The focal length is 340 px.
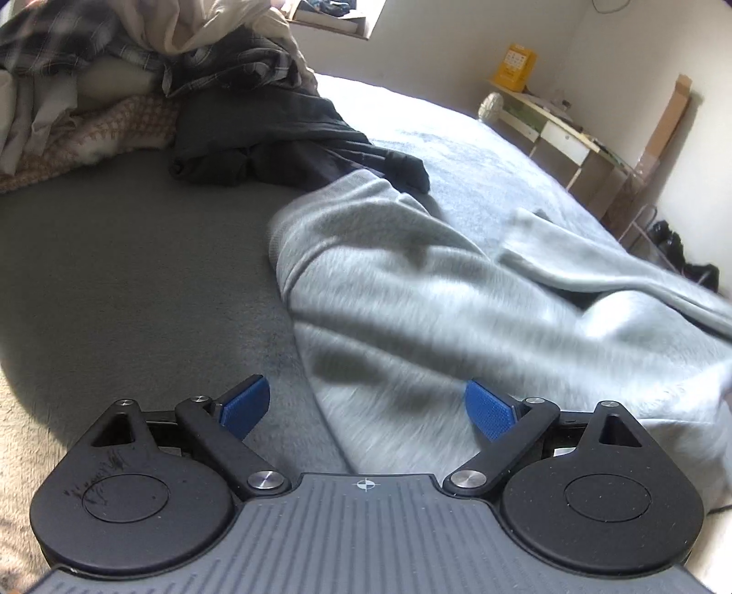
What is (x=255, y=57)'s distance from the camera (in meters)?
0.260

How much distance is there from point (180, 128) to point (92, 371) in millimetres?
236

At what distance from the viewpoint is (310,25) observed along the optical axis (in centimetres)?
116.9

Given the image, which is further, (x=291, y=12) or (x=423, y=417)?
(x=291, y=12)

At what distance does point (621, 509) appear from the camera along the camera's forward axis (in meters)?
0.042

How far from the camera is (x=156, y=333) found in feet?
0.546

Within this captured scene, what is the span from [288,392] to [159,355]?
0.245 feet

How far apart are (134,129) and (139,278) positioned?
0.213 meters

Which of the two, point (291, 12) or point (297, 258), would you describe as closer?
point (297, 258)

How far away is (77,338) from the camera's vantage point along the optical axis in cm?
14.2

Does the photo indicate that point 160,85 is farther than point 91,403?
Yes

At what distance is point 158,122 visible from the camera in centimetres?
28.4

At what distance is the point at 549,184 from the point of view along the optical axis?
0.759 m

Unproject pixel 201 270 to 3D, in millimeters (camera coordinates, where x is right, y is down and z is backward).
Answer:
(-110, -21, -209)

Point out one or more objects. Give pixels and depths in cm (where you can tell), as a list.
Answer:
- dark garment (298, 142): 29.5 cm
- light grey sweatshirt (435, 297)

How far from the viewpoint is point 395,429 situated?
6.06 inches

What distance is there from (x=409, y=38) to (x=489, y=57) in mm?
473

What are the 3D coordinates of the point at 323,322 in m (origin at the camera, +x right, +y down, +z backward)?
(-0.024, 0.011, -0.185)
